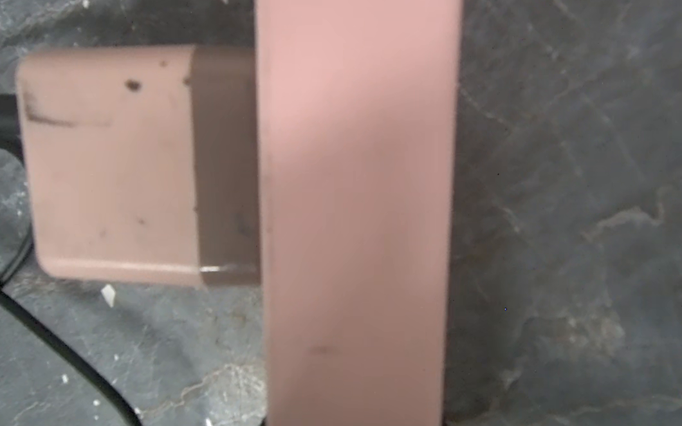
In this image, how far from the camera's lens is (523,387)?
0.106 meters

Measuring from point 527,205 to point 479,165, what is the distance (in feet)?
0.045

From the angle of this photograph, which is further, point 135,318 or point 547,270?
point 135,318

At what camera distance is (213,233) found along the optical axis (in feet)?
0.274

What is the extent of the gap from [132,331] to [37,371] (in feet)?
0.128

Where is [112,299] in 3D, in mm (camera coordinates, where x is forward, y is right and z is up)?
(130, -66, -23)

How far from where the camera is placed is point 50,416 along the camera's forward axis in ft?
0.476

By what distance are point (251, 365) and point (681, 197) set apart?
0.366ft

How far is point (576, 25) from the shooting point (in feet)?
0.284

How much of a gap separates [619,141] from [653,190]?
0.041 feet

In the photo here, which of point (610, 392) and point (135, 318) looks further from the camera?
point (135, 318)

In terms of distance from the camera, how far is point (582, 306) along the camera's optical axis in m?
0.099

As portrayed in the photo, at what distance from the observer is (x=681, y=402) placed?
0.098 m

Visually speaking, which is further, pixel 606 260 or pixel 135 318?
pixel 135 318

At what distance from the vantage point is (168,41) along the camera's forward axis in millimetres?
110

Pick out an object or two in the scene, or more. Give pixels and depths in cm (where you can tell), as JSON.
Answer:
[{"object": "pink adapter", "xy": [121, 163], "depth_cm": 8.2}, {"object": "pink power strip", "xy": [357, 135]}]

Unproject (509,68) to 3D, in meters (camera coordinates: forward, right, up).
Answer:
(0.091, 0.037, 0.030)

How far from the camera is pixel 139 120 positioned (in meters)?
0.080
